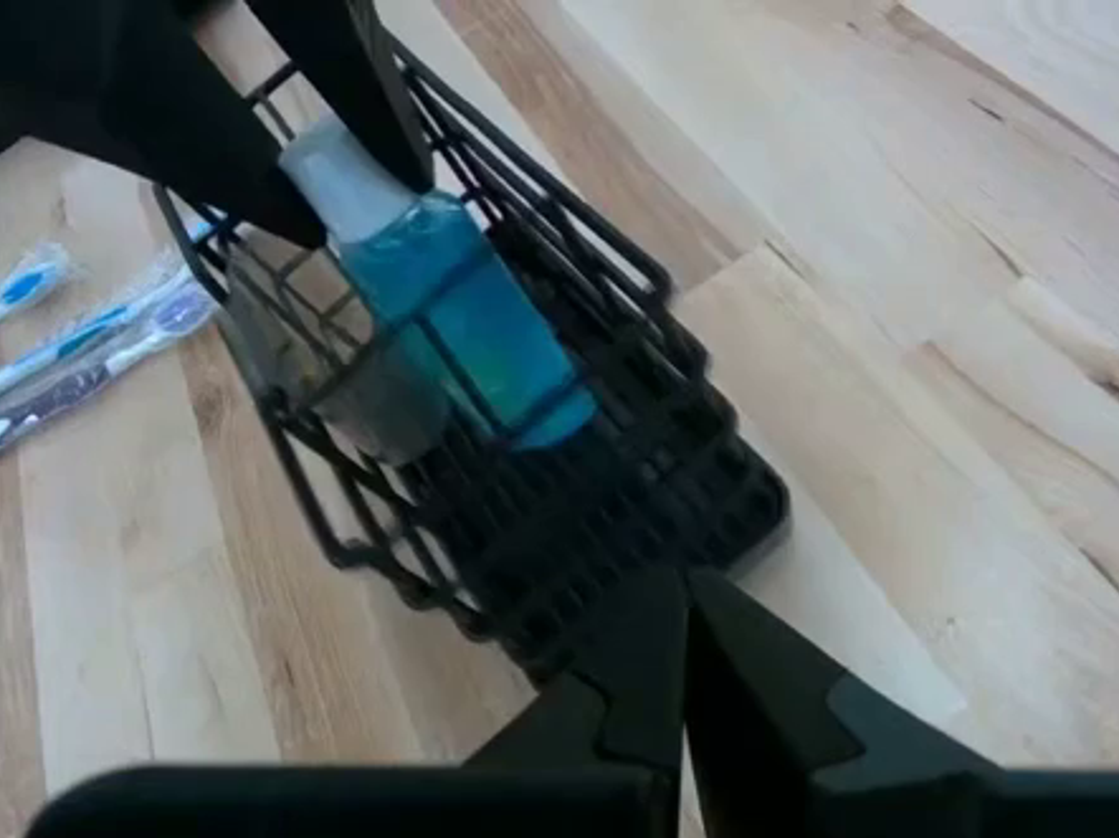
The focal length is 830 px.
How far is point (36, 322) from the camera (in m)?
0.39
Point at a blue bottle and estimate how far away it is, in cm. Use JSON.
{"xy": [408, 239], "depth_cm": 17.0}
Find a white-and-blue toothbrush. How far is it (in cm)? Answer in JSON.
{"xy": [115, 317], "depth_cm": 36.0}
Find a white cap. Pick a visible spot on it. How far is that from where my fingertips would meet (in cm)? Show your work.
Where the fingertips would meet: pixel (683, 599), depth ≈ 10.9 cm
White cap: pixel (358, 198), depth ≈ 16.3 cm
Forward = object depth − fingertip depth = 16.3 − 10.9 = 5.4 cm
Right of the fingertips ≈ -5.9 cm
Down from the fingertips ≈ -7.0 cm
Total distance = √(forward² + right² + down²) = √(5.4² + (-5.9)² + (-7.0)²) = 10.6 cm
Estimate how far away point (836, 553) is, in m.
0.22
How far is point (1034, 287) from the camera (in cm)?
22.9
